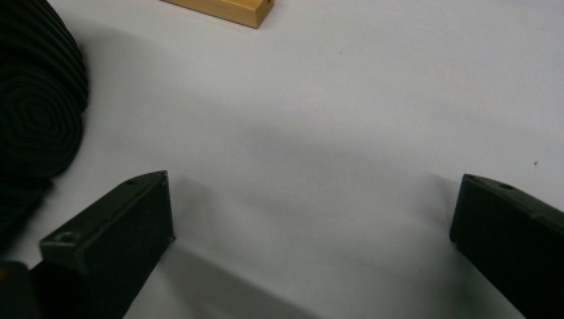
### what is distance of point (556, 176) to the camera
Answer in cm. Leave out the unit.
11.1

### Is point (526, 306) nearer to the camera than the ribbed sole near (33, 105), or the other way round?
point (526, 306)

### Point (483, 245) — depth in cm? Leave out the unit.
7.4

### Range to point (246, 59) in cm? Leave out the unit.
13.2

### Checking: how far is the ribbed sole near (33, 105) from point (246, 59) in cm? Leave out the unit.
8.1

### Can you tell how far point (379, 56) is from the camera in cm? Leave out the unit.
13.4

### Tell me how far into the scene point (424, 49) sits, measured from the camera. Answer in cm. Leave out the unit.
13.6

